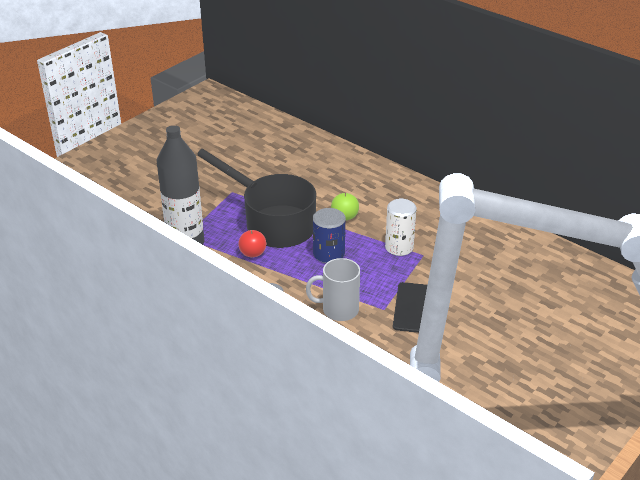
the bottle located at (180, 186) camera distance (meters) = 2.10
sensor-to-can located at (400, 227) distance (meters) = 2.15
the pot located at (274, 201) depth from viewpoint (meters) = 2.35
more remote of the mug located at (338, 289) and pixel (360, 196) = pixel (360, 196)
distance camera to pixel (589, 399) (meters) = 1.86
